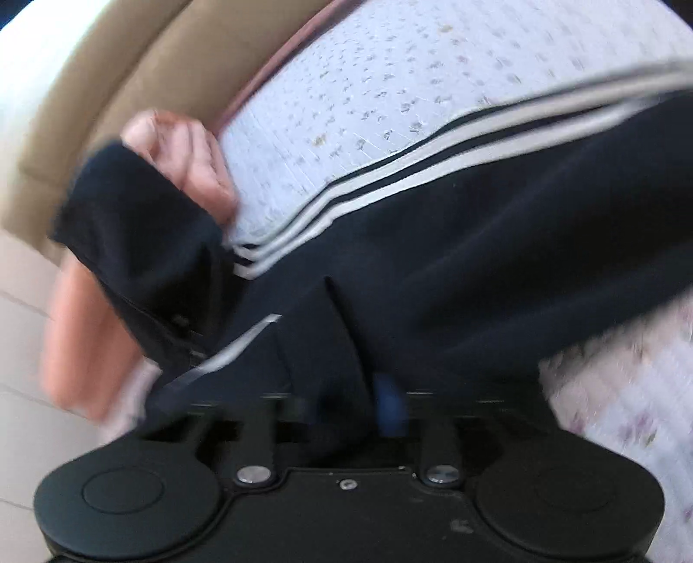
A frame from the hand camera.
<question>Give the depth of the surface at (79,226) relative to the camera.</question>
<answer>Around 286 millimeters.</answer>
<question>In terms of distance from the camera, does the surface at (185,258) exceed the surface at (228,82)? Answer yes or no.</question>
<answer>No.</answer>
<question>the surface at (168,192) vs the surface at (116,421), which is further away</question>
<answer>The surface at (116,421).</answer>
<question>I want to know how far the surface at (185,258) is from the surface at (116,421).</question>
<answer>Around 439 millimeters.</answer>
